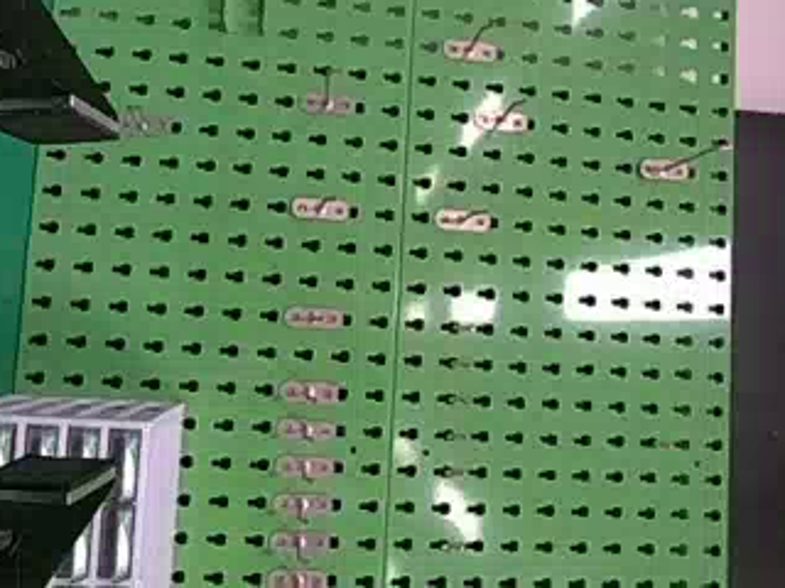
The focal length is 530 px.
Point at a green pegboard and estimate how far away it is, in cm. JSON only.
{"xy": [526, 354], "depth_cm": 74.6}
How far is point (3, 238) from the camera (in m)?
0.646
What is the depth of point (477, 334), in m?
0.741
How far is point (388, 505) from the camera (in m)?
0.719
